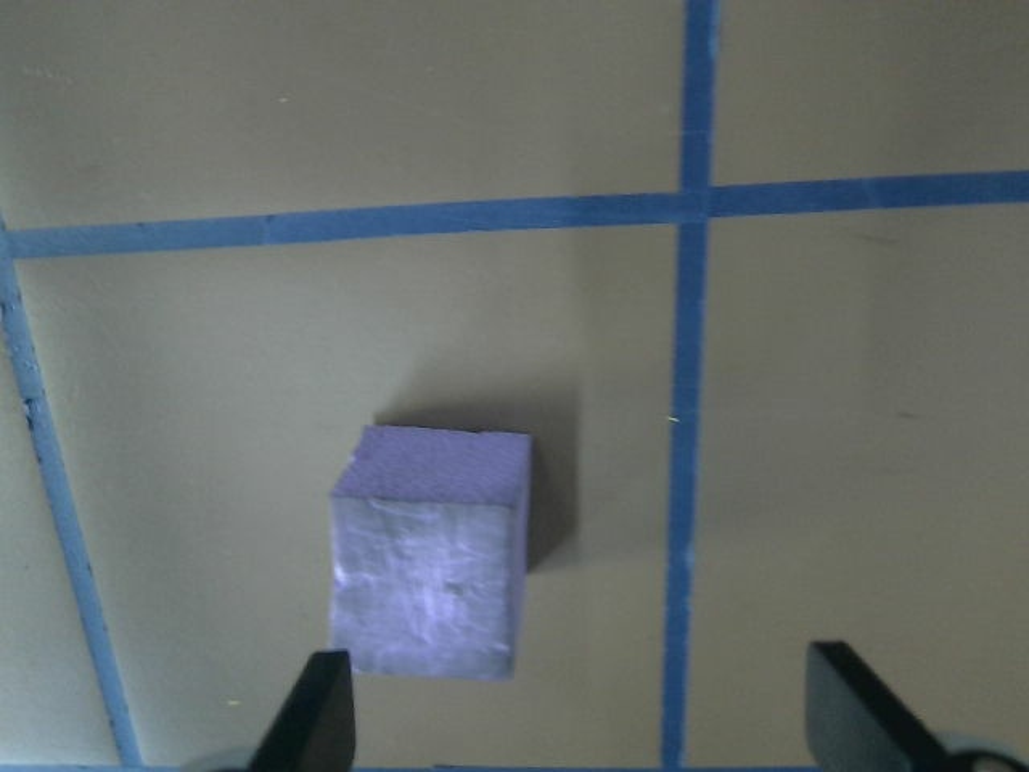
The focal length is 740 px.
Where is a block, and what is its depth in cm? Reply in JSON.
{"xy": [431, 555], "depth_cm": 22.4}
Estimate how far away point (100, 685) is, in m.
0.320
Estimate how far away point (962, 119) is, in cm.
22.8
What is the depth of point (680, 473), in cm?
27.2
